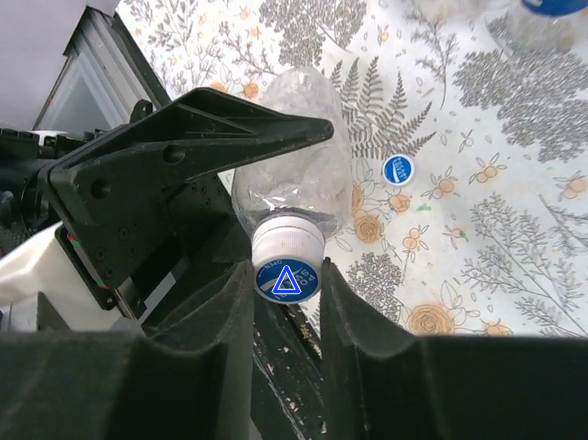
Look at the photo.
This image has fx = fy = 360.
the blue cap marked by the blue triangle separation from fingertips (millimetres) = 9
